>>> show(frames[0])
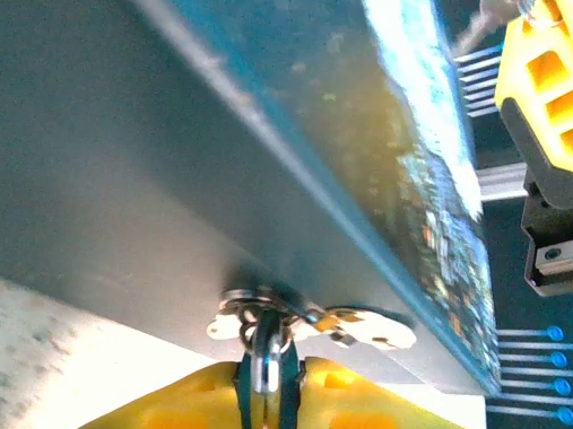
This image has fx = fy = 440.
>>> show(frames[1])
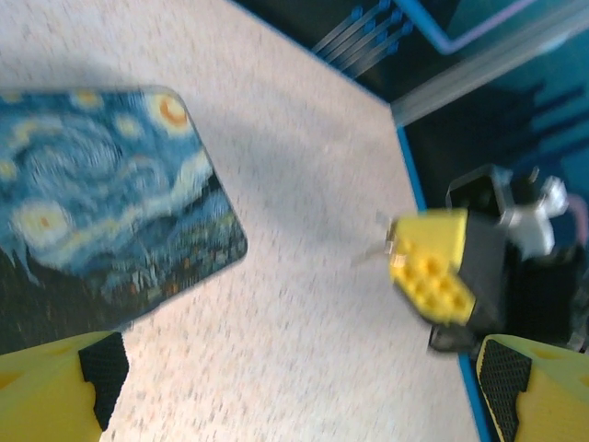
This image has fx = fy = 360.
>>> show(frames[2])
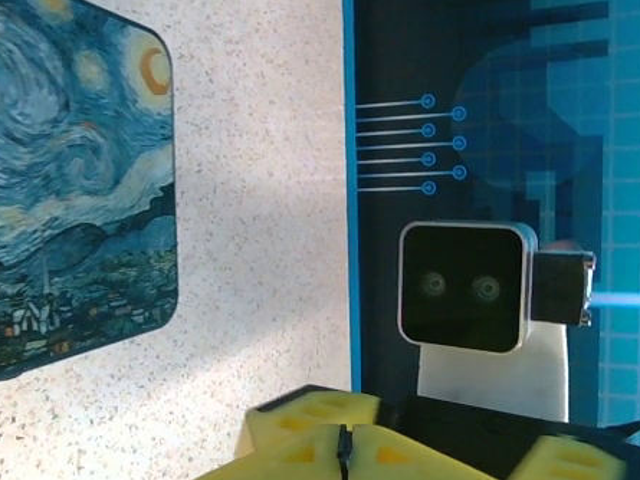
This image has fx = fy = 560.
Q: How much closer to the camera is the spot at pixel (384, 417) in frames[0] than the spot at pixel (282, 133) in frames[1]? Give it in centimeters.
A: 38.7 cm
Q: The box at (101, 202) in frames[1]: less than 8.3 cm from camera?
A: no
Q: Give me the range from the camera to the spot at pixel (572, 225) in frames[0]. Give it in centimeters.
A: approximately 16.5 cm
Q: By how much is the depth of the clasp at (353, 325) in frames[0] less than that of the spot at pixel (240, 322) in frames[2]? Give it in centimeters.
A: 37.4 cm
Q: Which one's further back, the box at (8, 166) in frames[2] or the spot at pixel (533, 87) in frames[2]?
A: the spot at pixel (533, 87) in frames[2]
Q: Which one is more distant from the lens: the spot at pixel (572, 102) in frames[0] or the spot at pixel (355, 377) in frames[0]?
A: the spot at pixel (572, 102) in frames[0]
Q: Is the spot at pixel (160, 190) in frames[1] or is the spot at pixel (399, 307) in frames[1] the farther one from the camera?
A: the spot at pixel (399, 307) in frames[1]
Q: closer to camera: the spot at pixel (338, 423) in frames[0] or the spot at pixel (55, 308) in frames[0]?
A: the spot at pixel (338, 423) in frames[0]
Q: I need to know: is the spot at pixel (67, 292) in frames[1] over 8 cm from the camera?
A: yes
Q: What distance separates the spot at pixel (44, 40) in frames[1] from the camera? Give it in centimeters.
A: approximately 27.2 cm
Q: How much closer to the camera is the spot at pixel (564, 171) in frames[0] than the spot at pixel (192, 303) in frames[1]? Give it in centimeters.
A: 15.3 cm
